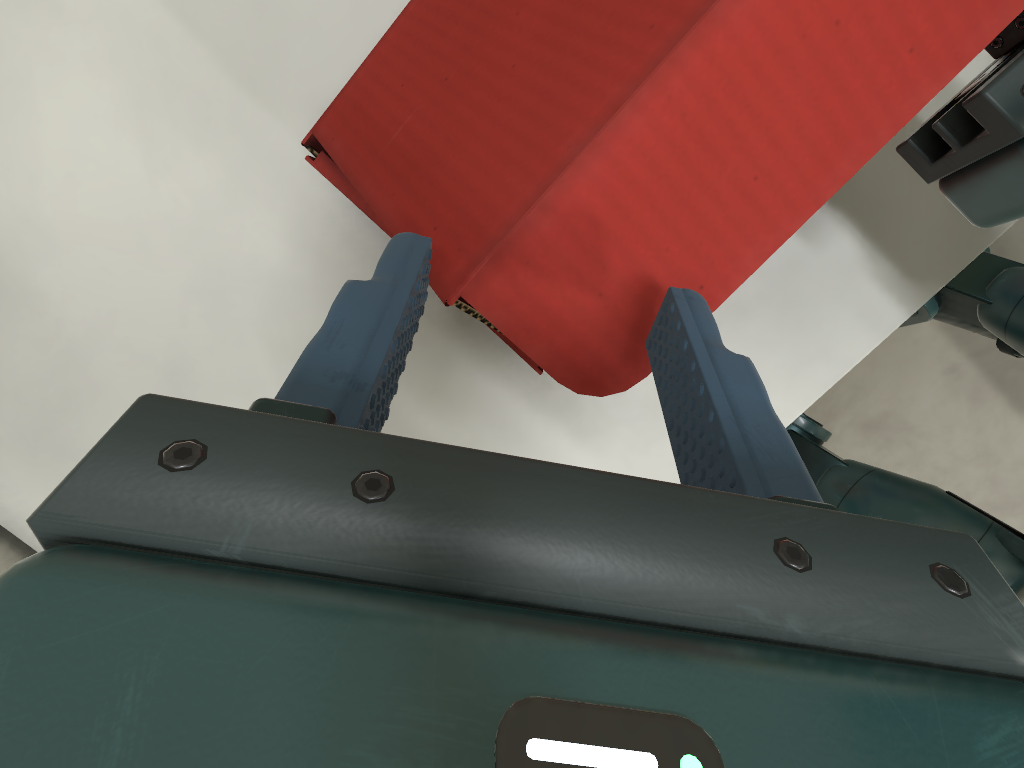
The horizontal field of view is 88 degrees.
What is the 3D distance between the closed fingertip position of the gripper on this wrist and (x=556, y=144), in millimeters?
50

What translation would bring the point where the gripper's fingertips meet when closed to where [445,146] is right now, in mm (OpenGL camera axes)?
(-33, 61, -45)

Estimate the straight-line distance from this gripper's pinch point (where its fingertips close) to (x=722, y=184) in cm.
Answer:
6.8

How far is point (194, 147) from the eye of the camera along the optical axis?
0.341m

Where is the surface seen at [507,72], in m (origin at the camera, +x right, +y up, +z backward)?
(-0.002, 0.110, -0.189)

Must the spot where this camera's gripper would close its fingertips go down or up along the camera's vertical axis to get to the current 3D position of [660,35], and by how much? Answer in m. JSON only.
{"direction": "up", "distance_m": 0.075}

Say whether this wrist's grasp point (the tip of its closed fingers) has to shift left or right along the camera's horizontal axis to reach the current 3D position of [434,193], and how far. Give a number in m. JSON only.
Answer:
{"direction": "left", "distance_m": 0.037}

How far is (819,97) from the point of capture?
0.159 meters

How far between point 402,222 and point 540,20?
0.085m

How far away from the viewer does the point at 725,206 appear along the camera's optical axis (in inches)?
6.58

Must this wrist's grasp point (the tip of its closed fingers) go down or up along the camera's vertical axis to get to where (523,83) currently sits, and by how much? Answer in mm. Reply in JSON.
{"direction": "up", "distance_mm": 77}

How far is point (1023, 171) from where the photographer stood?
0.575ft

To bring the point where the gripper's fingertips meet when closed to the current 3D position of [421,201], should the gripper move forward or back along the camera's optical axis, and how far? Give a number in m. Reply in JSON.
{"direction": "forward", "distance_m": 0.042}

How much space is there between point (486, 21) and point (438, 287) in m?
0.114

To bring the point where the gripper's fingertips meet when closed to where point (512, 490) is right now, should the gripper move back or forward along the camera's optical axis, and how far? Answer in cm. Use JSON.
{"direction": "back", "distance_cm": 8.7}

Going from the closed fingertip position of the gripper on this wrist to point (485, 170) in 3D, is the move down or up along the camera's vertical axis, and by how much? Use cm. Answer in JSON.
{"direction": "up", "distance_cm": 4.6}

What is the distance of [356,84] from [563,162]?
5.68 inches

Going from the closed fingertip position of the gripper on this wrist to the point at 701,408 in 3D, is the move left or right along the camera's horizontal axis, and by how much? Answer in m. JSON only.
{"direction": "right", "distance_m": 0.030}

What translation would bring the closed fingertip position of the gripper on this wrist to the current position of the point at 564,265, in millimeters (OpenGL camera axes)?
(7, 12, -18)

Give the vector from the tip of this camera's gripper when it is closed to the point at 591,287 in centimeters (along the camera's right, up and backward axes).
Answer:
(1.6, 0.5, -2.1)
